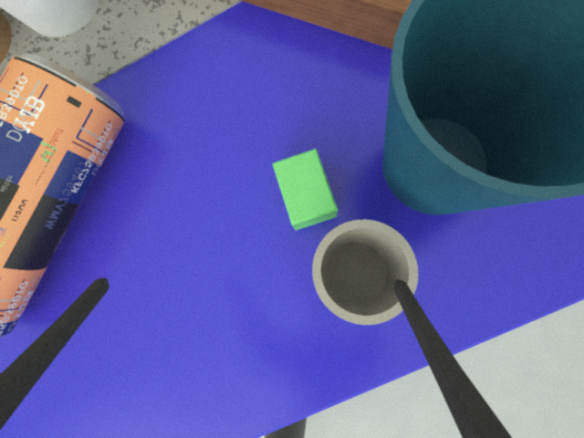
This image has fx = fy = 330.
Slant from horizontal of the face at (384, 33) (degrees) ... 90
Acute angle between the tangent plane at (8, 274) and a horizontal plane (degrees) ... 73
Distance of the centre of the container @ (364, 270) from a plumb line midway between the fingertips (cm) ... 3.9
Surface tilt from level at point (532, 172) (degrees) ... 82
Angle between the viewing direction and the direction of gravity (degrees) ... 11
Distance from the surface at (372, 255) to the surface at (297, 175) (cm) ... 5.6
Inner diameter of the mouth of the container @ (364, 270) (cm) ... 3.4
